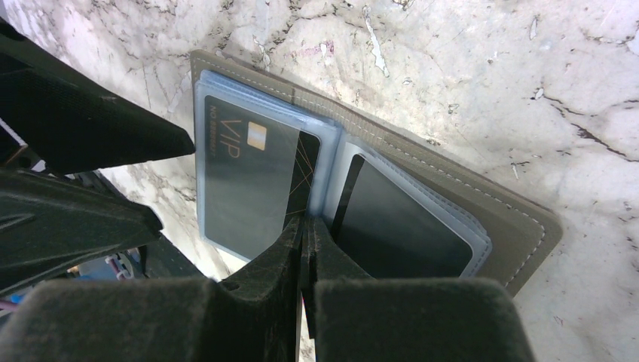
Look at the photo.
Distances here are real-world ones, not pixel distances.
How far is it from the spot at (392, 169) over to the spot at (352, 201)?

2 cm

How far from the camera would you say the spot at (78, 16) is?

27 cm

Not the pixel distance, the real one: how far is the spot at (261, 186) from the spot at (62, 75)?

9 cm

Which is farther away in this picture, the spot at (392, 169) or the spot at (261, 186)?

the spot at (261, 186)

Camera distance of the spot at (605, 272)?

9 cm

Between the spot at (505, 25) and the spot at (352, 201), how much farther out is the latter?

4 cm

Straight-line distance, the spot at (505, 25) to the spot at (605, 272)?

7 cm

i need the depth for the spot at (62, 75)

13 cm

